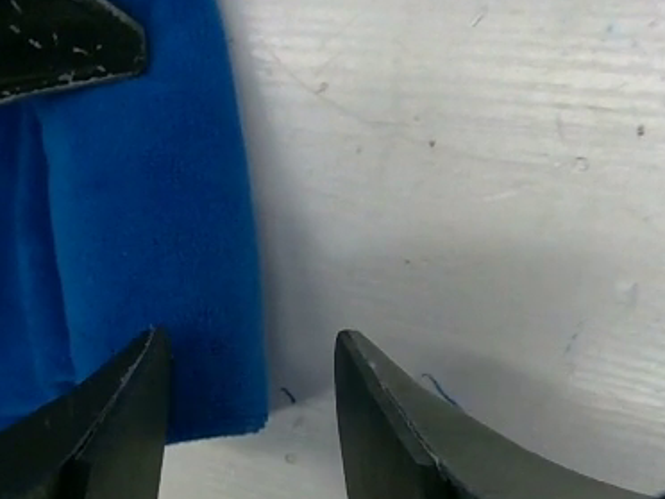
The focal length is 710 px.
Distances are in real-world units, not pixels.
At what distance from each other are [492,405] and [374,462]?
0.274 ft

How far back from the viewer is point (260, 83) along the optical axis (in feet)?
0.624

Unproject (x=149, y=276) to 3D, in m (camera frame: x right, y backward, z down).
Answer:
(-0.044, -0.165, 0.006)

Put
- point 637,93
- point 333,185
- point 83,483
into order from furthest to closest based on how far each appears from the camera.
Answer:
point 333,185 > point 637,93 > point 83,483

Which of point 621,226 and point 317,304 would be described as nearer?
point 621,226

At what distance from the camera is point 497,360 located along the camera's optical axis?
0.178 m

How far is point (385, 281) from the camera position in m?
0.184

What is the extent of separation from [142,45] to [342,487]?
12.6 centimetres

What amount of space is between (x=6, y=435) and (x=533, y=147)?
13.4 cm

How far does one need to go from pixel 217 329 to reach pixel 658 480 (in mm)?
108

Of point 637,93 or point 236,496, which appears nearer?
point 637,93

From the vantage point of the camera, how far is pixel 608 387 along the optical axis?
0.171m

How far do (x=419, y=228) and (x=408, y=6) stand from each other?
5.5cm

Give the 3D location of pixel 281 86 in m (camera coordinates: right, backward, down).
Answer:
(-0.014, -0.189, -0.043)

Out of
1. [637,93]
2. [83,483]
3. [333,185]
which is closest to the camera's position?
[83,483]

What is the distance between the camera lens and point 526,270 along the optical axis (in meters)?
0.174

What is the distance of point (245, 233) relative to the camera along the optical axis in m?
0.175

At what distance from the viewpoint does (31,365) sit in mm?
198

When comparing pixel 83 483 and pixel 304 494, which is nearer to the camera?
pixel 83 483

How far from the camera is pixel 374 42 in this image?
18.1cm

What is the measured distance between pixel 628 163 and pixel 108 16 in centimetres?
12.5

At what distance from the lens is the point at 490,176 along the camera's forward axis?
17.5 cm

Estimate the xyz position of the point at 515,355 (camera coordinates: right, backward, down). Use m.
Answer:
(0.044, -0.176, 0.026)
